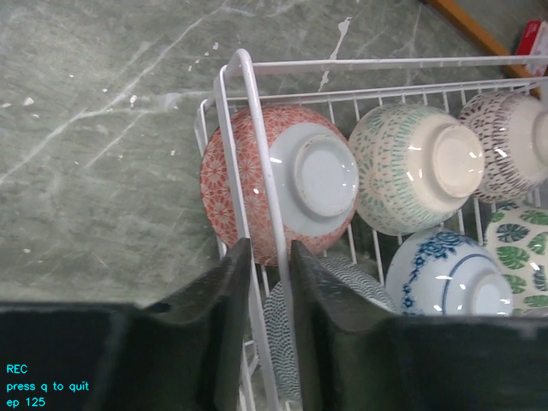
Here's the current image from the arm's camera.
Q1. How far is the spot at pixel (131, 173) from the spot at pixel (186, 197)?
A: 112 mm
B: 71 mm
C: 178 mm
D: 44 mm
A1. D

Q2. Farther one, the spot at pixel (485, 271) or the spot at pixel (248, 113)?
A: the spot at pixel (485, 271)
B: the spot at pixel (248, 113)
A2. A

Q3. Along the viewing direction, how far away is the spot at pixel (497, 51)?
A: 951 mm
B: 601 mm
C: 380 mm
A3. C

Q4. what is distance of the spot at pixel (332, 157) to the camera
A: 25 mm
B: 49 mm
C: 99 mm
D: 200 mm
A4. D

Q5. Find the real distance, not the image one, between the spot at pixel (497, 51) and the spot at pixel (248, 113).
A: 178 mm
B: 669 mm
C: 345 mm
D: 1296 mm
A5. C

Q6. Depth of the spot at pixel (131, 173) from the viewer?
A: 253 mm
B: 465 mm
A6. A

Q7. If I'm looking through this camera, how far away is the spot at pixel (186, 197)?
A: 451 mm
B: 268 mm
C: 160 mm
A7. B

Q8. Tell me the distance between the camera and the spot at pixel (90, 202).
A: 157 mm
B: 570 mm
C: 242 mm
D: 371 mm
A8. C

